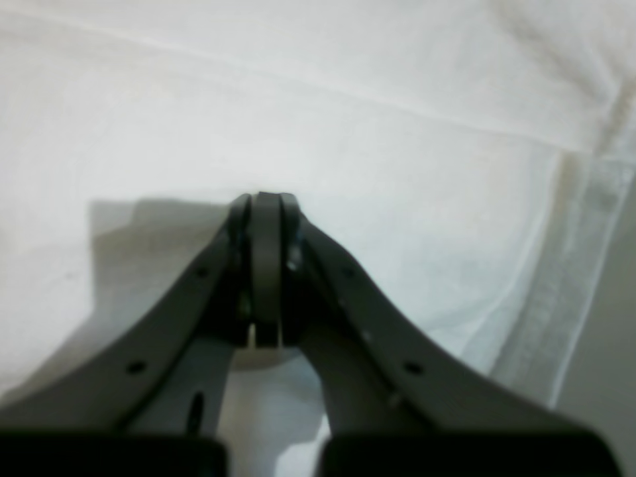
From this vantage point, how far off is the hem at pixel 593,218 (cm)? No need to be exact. Roughly 16 cm from the viewpoint.
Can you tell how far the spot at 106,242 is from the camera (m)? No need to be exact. Looks like 0.12 m.
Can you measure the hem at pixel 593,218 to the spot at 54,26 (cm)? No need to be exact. Estimated: 21 cm.
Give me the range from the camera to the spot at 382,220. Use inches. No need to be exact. The spot at 382,220 sits about 6 in away.
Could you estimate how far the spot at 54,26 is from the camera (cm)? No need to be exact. The camera is 10 cm from the spot at 54,26.
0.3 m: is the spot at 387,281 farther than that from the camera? No
